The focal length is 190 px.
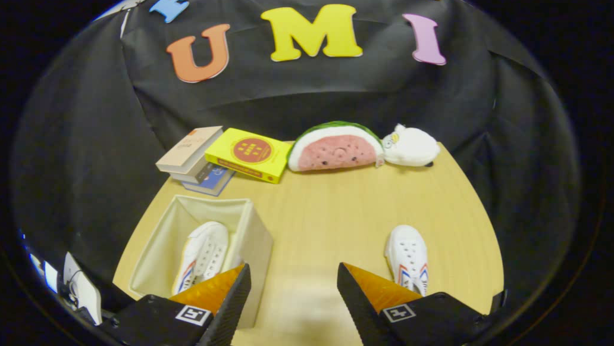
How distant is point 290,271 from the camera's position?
1.133 feet

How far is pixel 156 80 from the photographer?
2.094 feet

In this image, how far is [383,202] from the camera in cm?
47.1

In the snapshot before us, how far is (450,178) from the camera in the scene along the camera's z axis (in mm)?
515

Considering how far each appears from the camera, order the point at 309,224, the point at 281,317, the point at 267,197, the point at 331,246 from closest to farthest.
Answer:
the point at 281,317
the point at 331,246
the point at 309,224
the point at 267,197

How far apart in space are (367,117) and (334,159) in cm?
35.3

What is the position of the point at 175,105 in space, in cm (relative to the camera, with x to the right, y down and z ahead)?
(-66.1, -41.2, 74.6)

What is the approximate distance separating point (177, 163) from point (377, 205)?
2.092 feet

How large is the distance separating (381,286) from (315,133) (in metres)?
0.498

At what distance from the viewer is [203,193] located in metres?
0.569

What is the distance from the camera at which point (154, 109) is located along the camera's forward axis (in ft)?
2.415

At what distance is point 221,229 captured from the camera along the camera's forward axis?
0.360m

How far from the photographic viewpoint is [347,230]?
416mm

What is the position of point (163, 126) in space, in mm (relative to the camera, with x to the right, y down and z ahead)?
(-781, -310, 810)

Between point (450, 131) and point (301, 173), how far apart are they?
79.5 cm

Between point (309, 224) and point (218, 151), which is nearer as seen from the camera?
point (309, 224)

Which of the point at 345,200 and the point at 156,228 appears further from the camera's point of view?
the point at 345,200

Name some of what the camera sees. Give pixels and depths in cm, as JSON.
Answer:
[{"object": "open storage box", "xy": [253, 245], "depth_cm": 30.1}, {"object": "yellow book", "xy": [250, 154], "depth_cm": 59.1}, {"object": "watermelon-slice plush toy", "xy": [335, 149], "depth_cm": 55.0}, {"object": "white plush toy", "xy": [410, 146], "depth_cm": 52.6}, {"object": "wooden table", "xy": [327, 221], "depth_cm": 44.4}]
